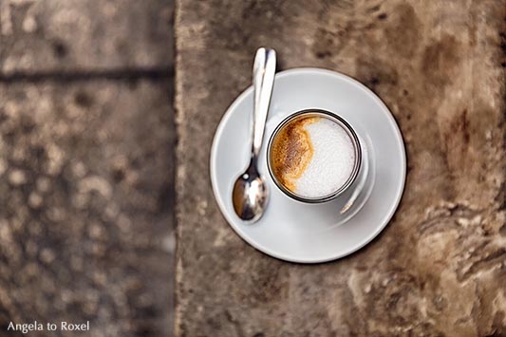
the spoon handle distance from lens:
67.0 centimetres
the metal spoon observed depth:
67.0 centimetres
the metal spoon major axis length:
11.8 centimetres
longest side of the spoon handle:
7.7 centimetres
